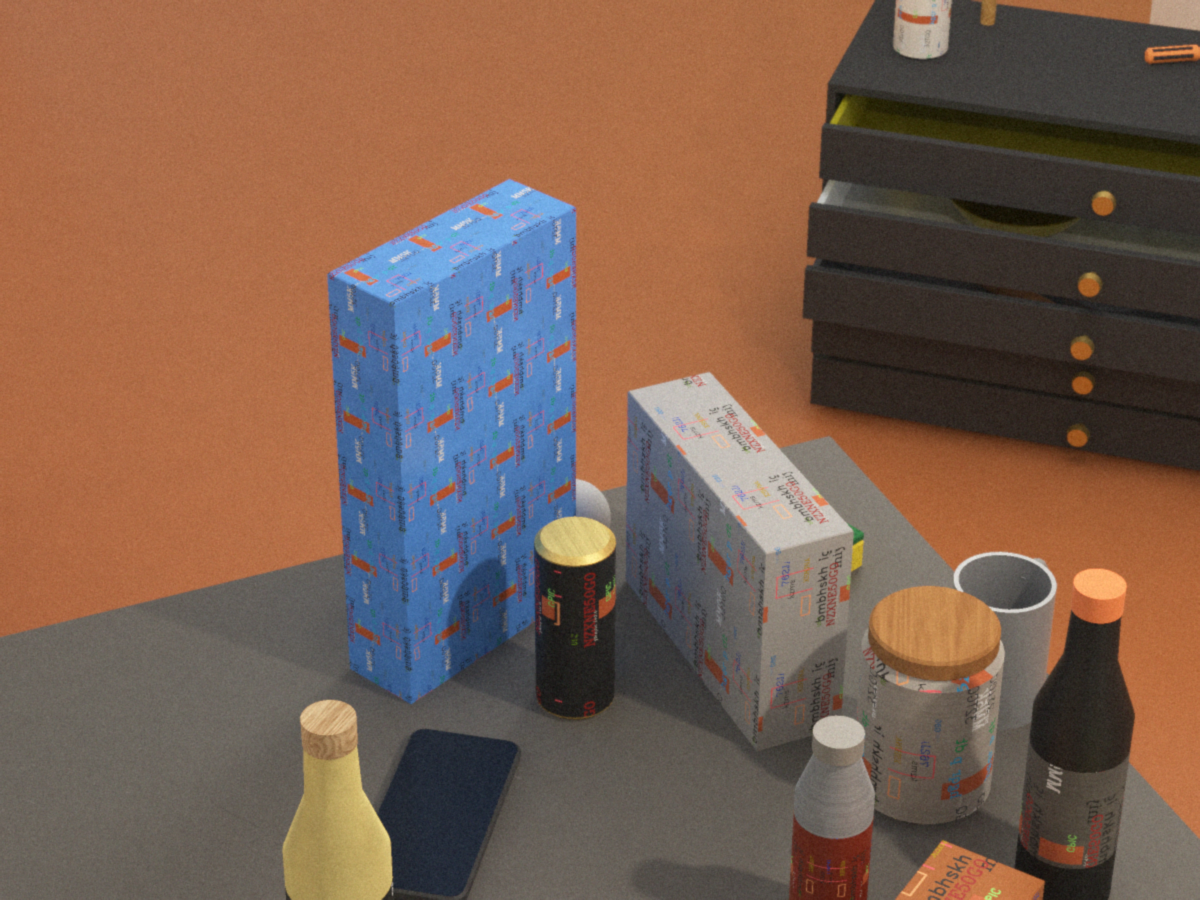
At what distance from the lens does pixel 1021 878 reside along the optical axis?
1.619m

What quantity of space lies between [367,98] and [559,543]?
98.96 inches

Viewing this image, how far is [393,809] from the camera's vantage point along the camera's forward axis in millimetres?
1771

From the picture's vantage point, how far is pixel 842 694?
183.8 centimetres

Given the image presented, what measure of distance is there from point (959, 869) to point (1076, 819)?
8.5 centimetres

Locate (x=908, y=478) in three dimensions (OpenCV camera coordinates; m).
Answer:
(0.373, 0.034, 3.367)

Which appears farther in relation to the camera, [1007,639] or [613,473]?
[613,473]

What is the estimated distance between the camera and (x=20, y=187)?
3.978 meters

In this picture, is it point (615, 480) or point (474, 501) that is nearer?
point (474, 501)

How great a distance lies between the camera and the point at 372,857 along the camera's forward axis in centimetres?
152.9

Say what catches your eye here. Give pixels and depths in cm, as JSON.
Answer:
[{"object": "jar", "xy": [930, 703], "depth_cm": 171.2}]

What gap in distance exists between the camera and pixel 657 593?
1937 millimetres

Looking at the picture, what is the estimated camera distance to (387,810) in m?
1.770

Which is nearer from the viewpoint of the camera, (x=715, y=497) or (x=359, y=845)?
(x=359, y=845)

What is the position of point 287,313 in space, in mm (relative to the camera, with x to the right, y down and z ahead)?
(-414, -181, 3687)

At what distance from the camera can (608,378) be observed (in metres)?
3.555

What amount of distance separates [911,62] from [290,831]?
6.656 feet

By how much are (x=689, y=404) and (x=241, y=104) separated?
2.439m
